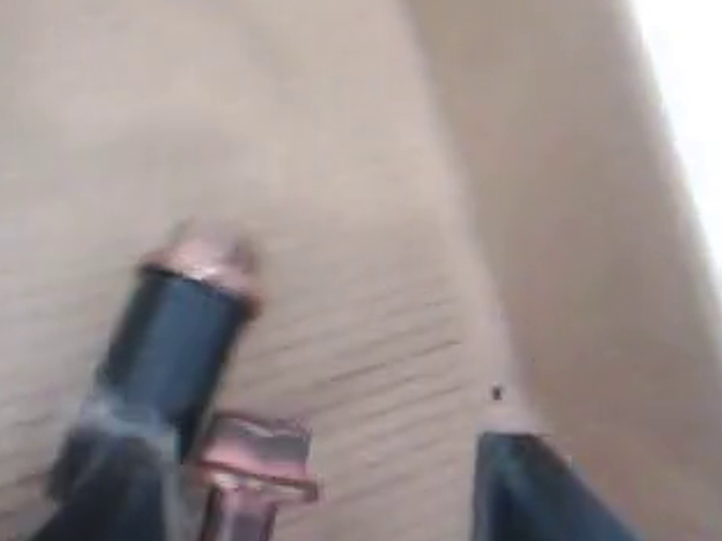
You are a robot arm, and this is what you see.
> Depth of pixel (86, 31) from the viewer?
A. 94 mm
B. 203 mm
B.
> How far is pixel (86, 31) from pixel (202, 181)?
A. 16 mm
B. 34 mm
B.
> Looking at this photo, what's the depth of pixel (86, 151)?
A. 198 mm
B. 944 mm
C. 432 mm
A.
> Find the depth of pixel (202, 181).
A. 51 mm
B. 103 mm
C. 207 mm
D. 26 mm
C.
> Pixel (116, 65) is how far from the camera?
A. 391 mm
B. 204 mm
B.
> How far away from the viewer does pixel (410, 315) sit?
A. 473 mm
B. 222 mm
B.
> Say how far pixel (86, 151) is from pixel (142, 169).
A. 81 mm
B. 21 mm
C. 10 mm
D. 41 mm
C.
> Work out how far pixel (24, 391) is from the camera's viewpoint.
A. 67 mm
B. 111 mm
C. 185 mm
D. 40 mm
C.
